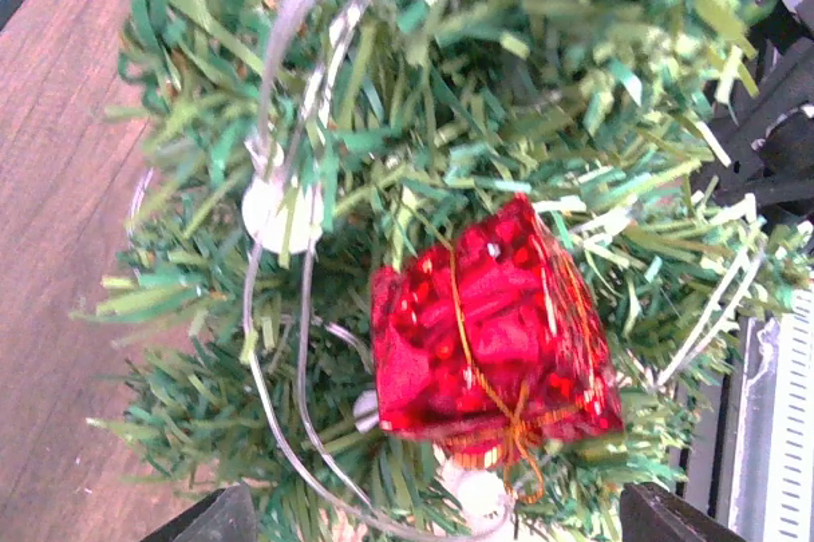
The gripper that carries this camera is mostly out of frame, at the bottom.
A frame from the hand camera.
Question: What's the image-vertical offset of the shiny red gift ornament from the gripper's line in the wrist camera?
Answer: up by 3.2cm

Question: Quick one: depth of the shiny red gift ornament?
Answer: 8.4cm

